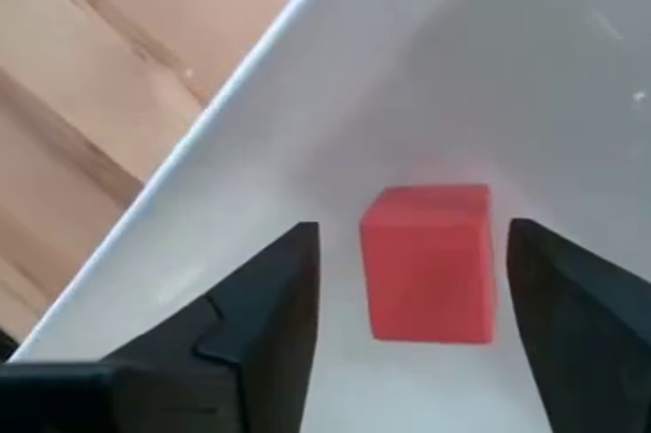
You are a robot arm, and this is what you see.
Estimate the distance between the fingertips and the red block seen at <423, 226>.
0.4 in.
